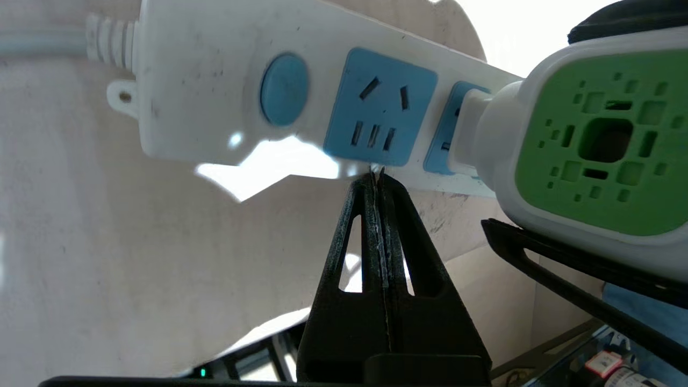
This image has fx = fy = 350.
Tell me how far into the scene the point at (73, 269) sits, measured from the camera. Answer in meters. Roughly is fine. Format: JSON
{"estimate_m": 0.10}
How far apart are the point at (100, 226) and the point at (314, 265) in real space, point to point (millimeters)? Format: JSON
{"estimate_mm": 78}
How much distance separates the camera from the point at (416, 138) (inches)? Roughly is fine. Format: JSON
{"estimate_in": 6}
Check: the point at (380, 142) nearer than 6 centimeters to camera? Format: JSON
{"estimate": false}
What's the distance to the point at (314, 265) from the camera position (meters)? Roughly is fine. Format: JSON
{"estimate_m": 0.15}
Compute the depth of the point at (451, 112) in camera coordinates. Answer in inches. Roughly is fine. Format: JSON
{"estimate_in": 6}
